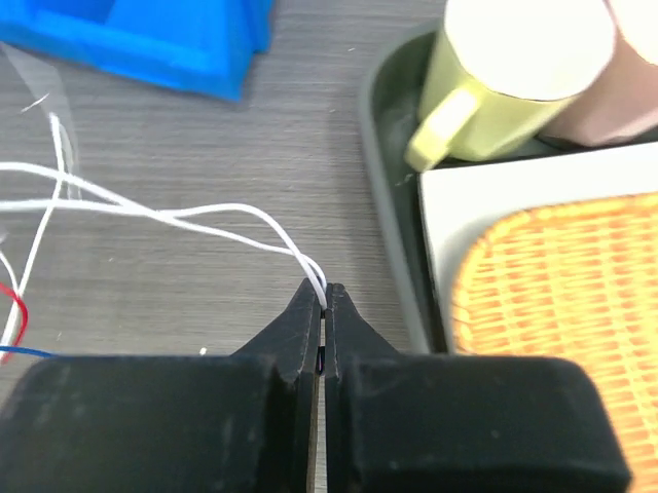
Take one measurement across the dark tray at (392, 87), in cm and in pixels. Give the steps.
Actual span ≈ 18.0 cm
Opposite edges: (397, 38), (406, 325)
Apparent span = sqrt((406 - 397)^2 + (325 - 38)^2) = 287 px
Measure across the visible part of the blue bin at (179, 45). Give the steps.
Actual span ≈ 17.2 cm
Opposite edges: (34, 49), (265, 49)
Apparent span = 265 - 34 = 231 px
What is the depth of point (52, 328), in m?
0.280
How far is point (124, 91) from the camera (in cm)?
31.8
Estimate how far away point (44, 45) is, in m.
0.288
